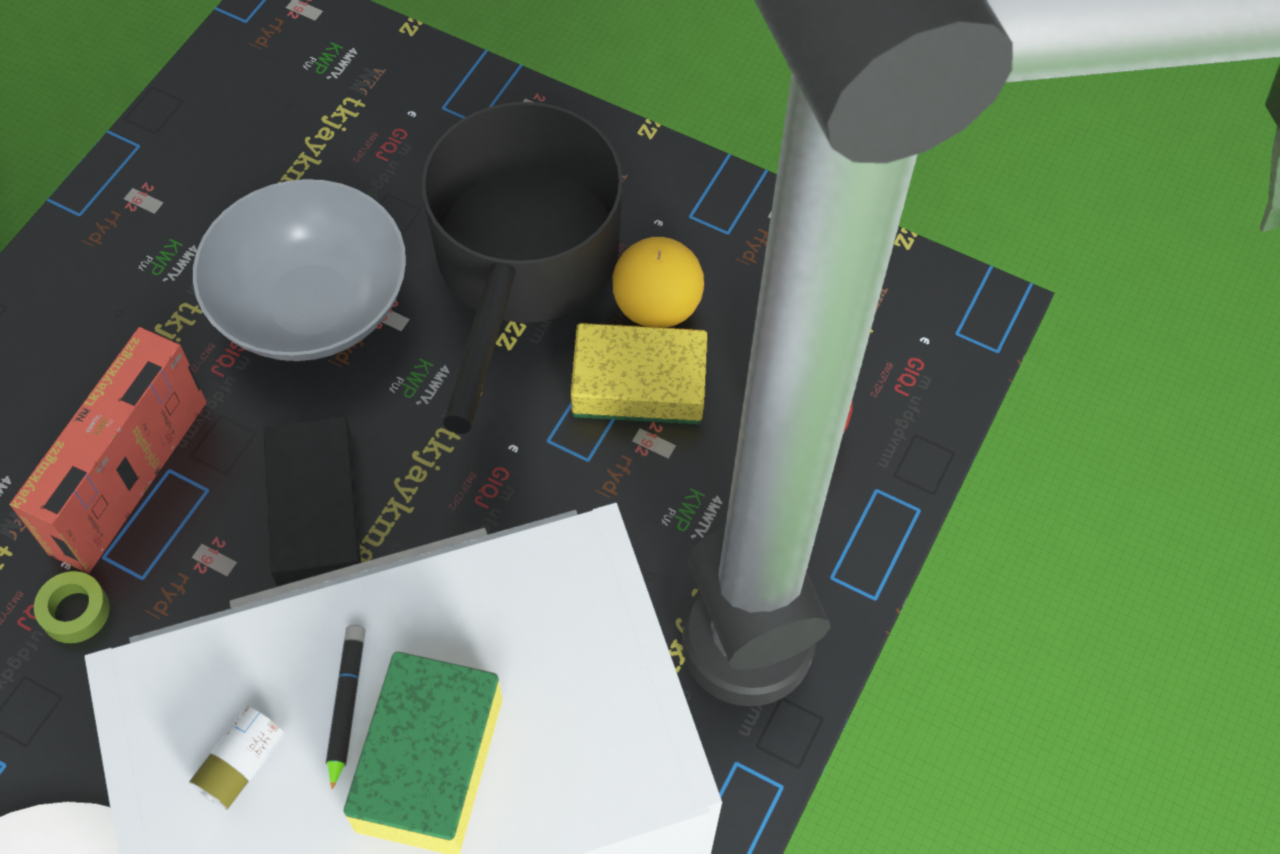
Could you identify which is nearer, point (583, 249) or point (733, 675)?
point (733, 675)

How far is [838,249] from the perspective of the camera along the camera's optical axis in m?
0.734

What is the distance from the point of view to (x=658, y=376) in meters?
1.336

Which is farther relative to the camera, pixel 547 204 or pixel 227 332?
pixel 547 204

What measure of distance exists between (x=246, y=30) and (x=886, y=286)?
2.193 feet

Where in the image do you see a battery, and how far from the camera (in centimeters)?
(236,758), 86.3 centimeters

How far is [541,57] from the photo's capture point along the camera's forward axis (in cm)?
277.8

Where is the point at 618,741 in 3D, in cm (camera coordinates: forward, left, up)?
(89.7, 1.2, -17.6)

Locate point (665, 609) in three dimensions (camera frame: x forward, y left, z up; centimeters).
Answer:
(127.9, -2.0, -14.5)

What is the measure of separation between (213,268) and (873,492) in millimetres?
595

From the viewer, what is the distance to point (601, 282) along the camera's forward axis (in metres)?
1.411

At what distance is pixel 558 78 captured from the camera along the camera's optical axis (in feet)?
9.043

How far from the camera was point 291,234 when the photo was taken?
142.5 cm

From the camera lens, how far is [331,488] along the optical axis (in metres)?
1.297

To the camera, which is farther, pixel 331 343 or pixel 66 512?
pixel 331 343

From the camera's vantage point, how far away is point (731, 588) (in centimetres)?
111.6

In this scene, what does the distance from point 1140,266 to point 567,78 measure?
39.61 inches

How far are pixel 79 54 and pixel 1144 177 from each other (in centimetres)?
182.4

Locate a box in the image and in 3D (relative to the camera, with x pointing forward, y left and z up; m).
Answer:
(110, 451), at (1.241, 0.410, -0.019)
